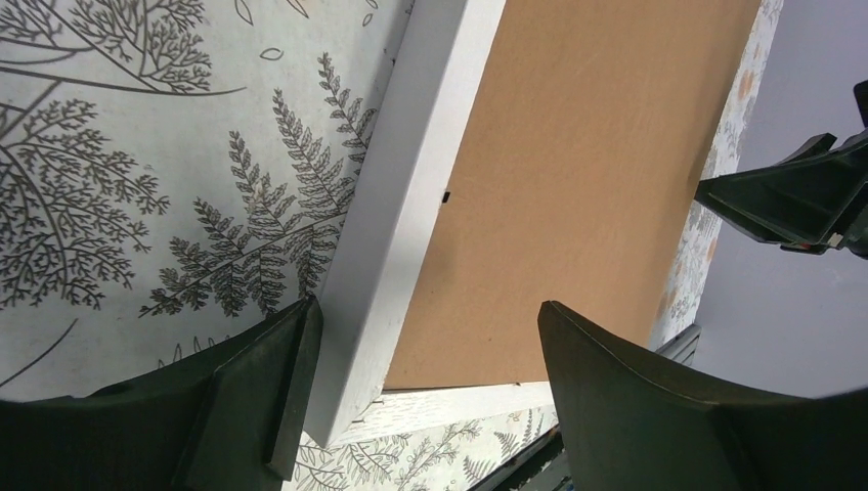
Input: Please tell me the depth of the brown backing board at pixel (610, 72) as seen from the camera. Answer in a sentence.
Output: The depth is 0.223 m.
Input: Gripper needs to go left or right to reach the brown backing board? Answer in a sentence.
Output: That's right.
